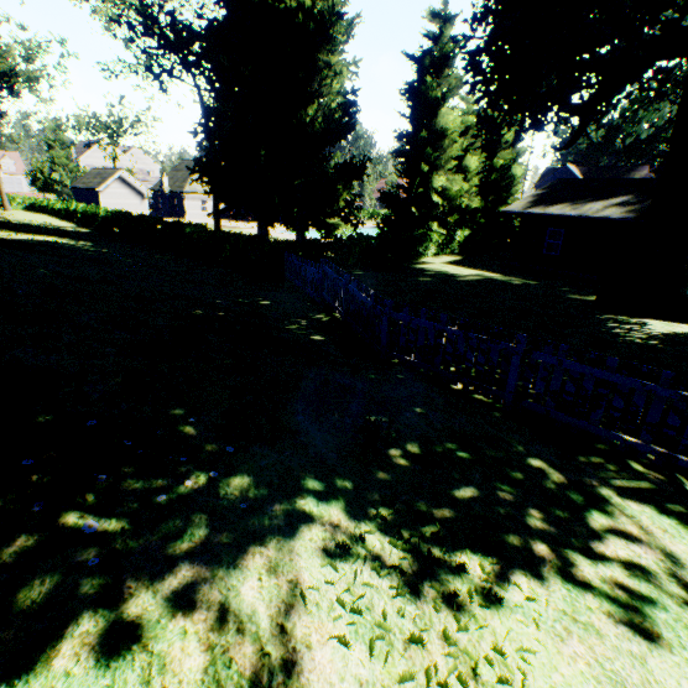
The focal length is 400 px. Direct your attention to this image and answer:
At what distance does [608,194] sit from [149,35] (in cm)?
3028

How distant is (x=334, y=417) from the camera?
16.9 ft

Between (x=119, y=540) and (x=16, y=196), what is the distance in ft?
230

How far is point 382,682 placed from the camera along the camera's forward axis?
241 cm

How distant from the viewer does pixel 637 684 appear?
268 centimetres

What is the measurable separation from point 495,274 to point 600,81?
398 inches

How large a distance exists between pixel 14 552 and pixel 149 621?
116 cm

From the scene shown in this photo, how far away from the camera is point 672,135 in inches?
589

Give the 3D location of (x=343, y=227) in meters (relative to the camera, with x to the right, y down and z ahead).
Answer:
(-0.07, -8.39, 28.24)

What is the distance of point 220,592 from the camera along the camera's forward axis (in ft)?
8.77

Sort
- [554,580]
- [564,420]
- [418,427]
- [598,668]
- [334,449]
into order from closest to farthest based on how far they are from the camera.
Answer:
[598,668] → [554,580] → [334,449] → [418,427] → [564,420]

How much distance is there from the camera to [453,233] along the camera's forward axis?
3019 centimetres

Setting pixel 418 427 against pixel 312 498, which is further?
pixel 418 427

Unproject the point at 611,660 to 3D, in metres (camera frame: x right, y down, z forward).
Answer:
(1.84, 2.18, 2.79)

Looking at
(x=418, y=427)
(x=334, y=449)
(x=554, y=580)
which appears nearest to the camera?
(x=554, y=580)

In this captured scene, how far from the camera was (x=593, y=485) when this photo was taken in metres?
4.74

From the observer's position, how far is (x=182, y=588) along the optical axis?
2.66 meters

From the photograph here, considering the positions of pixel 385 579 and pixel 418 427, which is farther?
pixel 418 427

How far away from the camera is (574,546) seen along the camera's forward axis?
12.3 feet

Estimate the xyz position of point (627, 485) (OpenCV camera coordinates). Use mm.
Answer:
(3436, 1715, 4854)

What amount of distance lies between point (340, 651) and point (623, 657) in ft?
6.58

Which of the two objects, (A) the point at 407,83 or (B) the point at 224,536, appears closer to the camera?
(B) the point at 224,536

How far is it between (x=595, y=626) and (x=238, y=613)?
2618 mm
